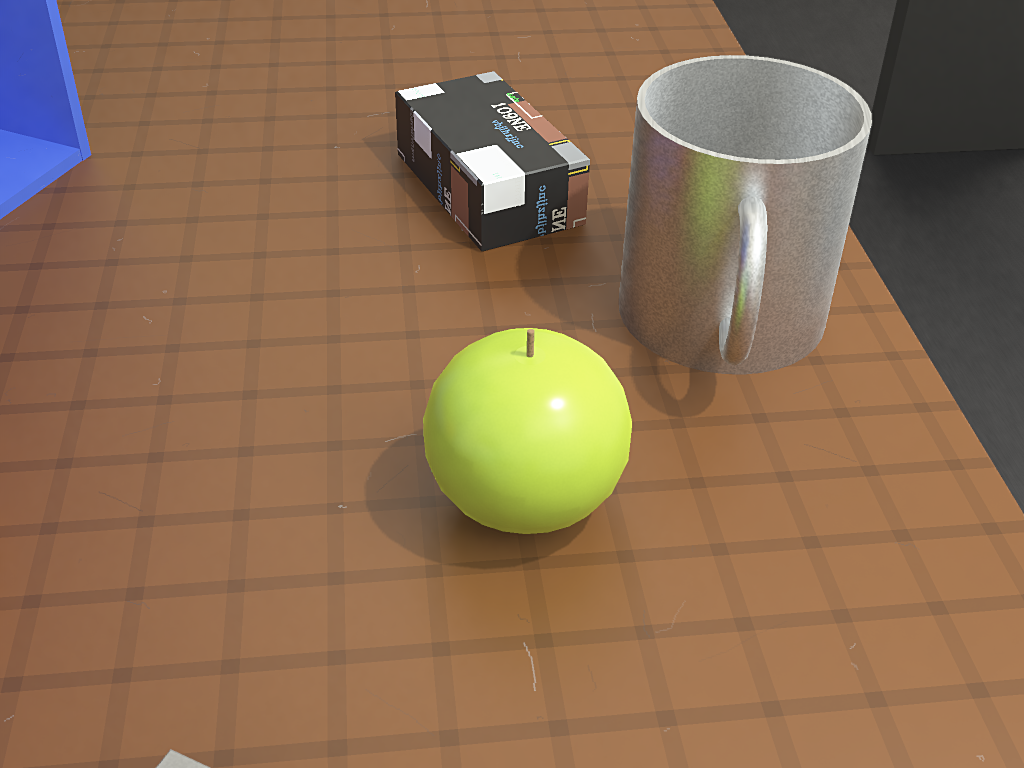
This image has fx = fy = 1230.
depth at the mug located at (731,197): 46 centimetres.
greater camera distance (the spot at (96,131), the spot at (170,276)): The spot at (96,131).
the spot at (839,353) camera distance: 52 centimetres.
